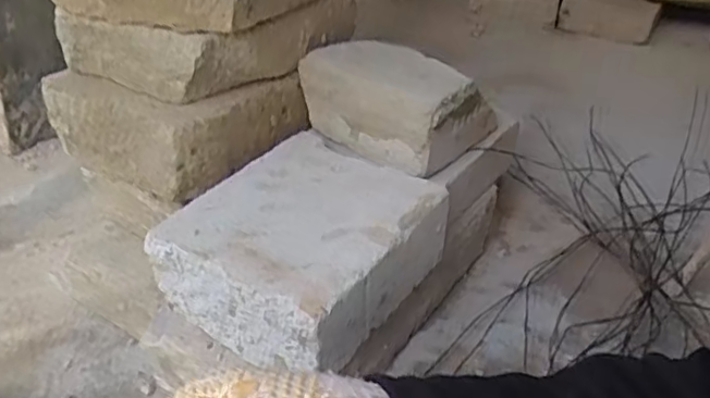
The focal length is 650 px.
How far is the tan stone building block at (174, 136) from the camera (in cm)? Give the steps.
Opposite edges: (48, 120), (307, 125)
Real size ≈ 30.4 cm
Size in pixels = sqrt((307 - 48)^2 + (125 - 120)^2) = 259 px
Distance from the camera = focal length * real size / size in pixels = 650 * 30.4 / 259 = 76.3 cm
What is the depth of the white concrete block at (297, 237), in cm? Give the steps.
Opposite edges: (395, 170), (233, 353)
Real size ≈ 25.0 cm
Size in pixels = sqrt((395 - 233)^2 + (353 - 170)^2) = 244 px
Distance from the camera = focal length * real size / size in pixels = 650 * 25.0 / 244 = 66.6 cm
